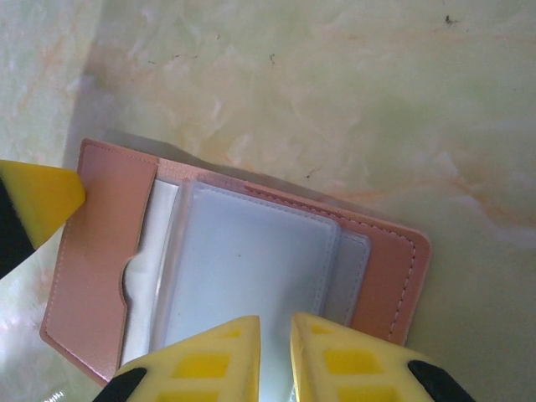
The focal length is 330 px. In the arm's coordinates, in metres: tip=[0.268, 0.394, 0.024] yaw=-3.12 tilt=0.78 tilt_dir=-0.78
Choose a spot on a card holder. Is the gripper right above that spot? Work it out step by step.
Card holder: pixel (96, 268)
Going straight down, the gripper lands at: (289, 323)
Gap right in the image ≈ -0.099 m
Gap up in the image ≈ 0.013 m
Image right, in the arm's axes = (cos(yaw), sin(yaw)) = (cos(-3.12), sin(-3.12)) = (-1.000, -0.022)
Image up, in the arm's axes = (-sin(yaw), cos(yaw)) = (0.022, -1.000)
Move = gap right × image right + gap up × image up = -0.099 × (-1.000, -0.022) + 0.013 × (0.022, -1.000) = (0.099, -0.011) m
New position = tip + move = (0.268, 0.394) + (0.099, -0.011) = (0.367, 0.383) m
Distance to move = √(0.099² + (-0.011)²) = 0.100 m
Lined up (within 0.02 m)? 0.100 ≥ 0.02, so no
